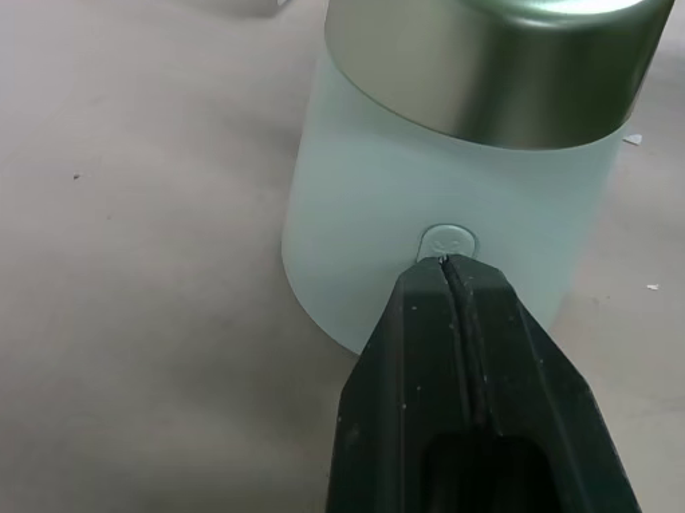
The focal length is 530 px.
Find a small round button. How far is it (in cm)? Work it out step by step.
Position in the image: (447, 243)
Endpoints: (420, 243), (475, 239)
Size in the image = sqrt((475 - 420)^2 + (243 - 239)^2) = 55 px
Real size ≈ 1.0 cm
Depth = focal length * real size / size in the image = 530 * 1.0 / 55 = 9.6 cm
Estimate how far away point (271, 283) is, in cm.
13.2
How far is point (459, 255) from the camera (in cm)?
9.7
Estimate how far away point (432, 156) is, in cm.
9.0
